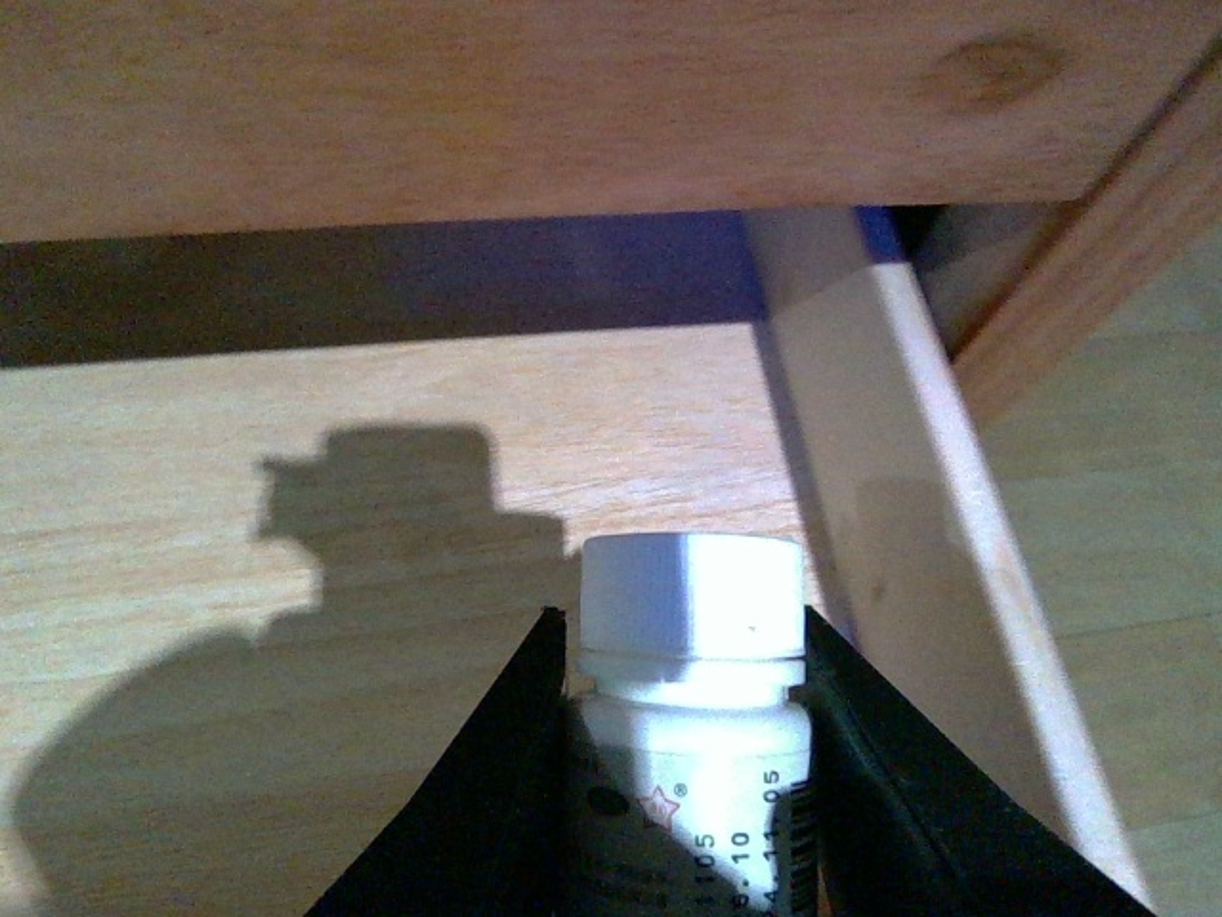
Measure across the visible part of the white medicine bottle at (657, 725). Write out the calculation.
Physical span ≈ 2.5 cm
Endpoints: (568, 725), (808, 725)
Apparent span = 808 − 568 = 240 px
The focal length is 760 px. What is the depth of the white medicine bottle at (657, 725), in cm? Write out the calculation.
Depth = focal length × physical span ÷ apparent span = 760 × 2.5 ÷ 240 = 7.9 cm
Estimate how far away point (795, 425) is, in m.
0.253
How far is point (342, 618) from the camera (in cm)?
21.4
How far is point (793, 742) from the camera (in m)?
0.078
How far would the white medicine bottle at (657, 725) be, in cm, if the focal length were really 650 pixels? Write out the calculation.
Depth = focal length × physical span ÷ apparent span = 650 × 2.5 ÷ 240 = 6.8 cm
